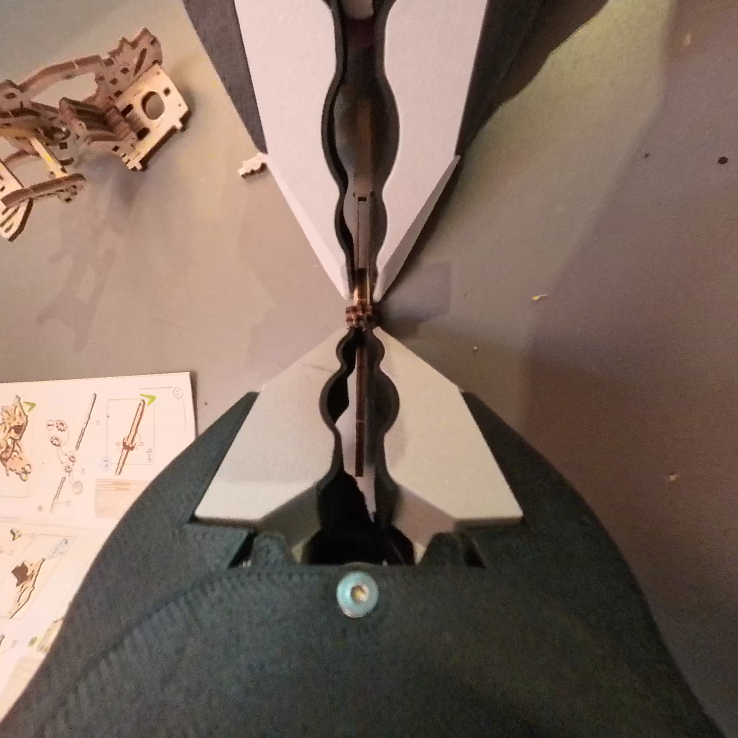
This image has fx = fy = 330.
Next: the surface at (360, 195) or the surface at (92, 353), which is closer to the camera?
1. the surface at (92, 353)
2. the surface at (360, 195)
2. the surface at (360, 195)
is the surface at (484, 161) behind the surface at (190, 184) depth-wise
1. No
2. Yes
1. No
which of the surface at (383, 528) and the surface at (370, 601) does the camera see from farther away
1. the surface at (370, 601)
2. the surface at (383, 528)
2. the surface at (383, 528)
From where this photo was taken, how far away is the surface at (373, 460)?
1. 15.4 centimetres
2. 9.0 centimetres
1. 15.4 centimetres
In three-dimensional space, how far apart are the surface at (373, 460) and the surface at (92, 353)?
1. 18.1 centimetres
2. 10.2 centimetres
1. 18.1 centimetres
